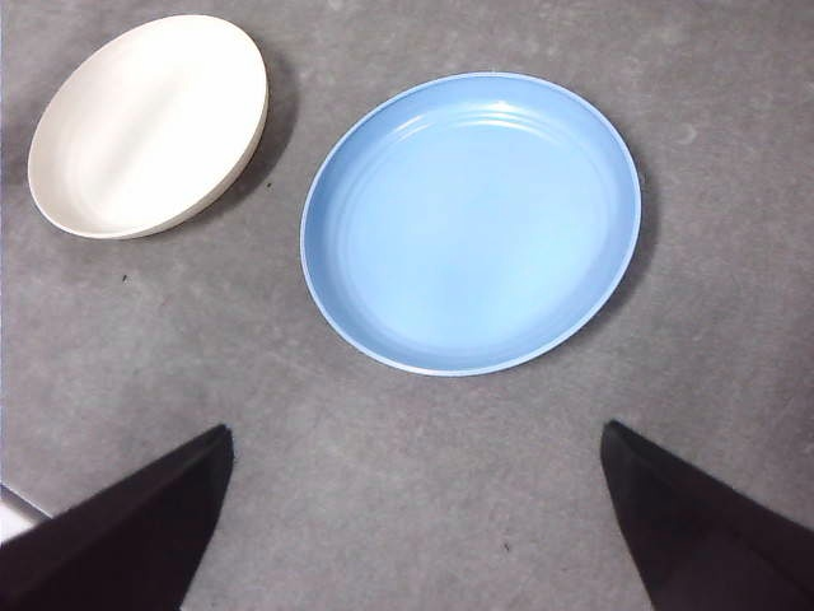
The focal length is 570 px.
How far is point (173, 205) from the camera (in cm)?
41.1
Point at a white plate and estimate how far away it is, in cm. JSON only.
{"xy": [148, 124], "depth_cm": 45.1}
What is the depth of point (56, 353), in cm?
39.9
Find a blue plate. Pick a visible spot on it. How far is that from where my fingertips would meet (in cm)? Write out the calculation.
Where the fingertips would meet: pixel (421, 441), depth ≈ 12.3 cm
Blue plate: pixel (472, 219), depth ≈ 35.5 cm
Forward = object depth - fingertip depth = 35.5 - 12.3 = 23.2 cm
Right of the fingertips ≈ 3.3 cm
Down from the fingertips ≈ -8.2 cm
Distance = sqrt(forward^2 + right^2 + down^2) = sqrt(23.2^2 + 3.3^2 + (-8.2)^2) = 24.8 cm
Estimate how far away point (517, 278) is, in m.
0.333
